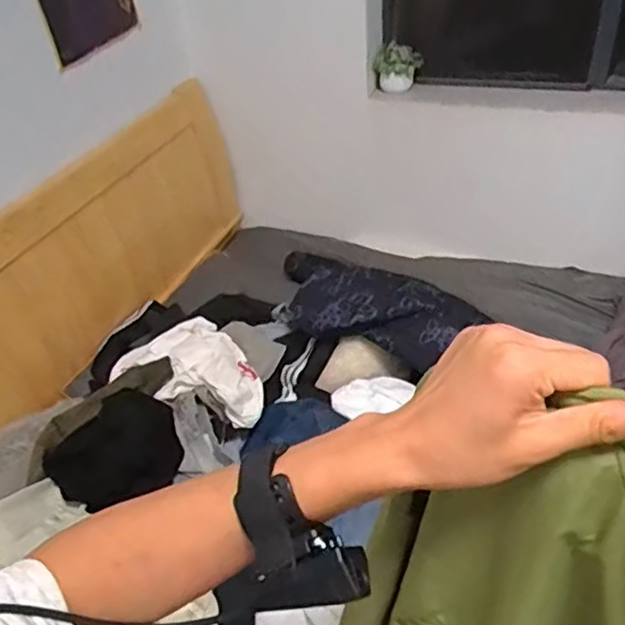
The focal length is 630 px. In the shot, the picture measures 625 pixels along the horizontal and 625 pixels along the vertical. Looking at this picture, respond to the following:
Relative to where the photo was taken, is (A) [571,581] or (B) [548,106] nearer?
(A) [571,581]

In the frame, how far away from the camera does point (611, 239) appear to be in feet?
6.237

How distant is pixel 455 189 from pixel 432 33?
500 millimetres

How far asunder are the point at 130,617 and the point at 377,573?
0.627ft

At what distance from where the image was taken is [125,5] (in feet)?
5.196

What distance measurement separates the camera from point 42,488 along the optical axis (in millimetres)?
1179

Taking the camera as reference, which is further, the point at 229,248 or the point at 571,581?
the point at 229,248

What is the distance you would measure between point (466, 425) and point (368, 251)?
1.800 m

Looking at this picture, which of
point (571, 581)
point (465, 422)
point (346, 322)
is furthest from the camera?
point (346, 322)

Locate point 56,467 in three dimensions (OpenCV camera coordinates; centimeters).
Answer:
(-48.8, 29.4, 119.0)

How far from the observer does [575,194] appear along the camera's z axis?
1913 millimetres

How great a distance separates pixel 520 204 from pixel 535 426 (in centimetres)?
179.2

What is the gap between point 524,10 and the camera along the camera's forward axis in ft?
6.962

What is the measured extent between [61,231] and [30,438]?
49.4cm

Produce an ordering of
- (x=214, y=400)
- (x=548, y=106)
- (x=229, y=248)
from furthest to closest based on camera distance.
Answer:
(x=229, y=248), (x=548, y=106), (x=214, y=400)

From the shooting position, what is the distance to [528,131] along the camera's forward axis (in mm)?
1880

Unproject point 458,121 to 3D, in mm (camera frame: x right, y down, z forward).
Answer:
(444, -578, 1898)

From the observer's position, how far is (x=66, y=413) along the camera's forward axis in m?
1.338

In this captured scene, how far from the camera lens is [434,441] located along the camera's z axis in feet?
1.090

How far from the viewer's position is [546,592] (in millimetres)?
368

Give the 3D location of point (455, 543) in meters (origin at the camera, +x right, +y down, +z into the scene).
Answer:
(0.096, 0.156, 0.422)

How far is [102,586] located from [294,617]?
62.9 centimetres

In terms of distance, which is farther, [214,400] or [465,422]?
[214,400]
